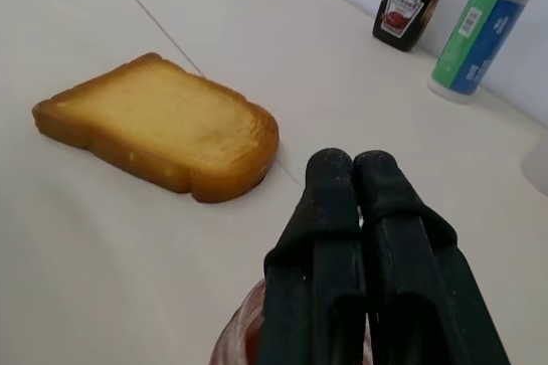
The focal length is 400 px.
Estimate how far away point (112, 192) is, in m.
0.223
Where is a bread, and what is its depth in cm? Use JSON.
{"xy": [159, 121], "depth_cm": 25.6}
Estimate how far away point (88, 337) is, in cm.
16.1
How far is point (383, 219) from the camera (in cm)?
6.9
